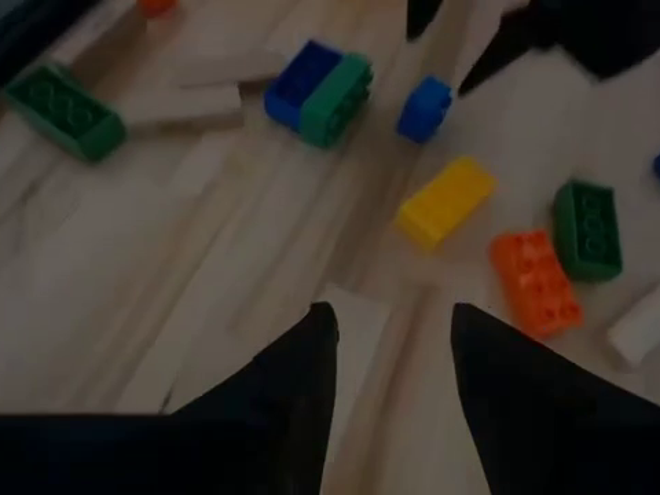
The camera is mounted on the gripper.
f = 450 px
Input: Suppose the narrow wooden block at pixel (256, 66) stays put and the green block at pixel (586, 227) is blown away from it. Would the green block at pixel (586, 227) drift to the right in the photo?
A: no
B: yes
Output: B
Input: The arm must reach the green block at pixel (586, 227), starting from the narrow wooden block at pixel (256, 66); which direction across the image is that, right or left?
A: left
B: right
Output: B
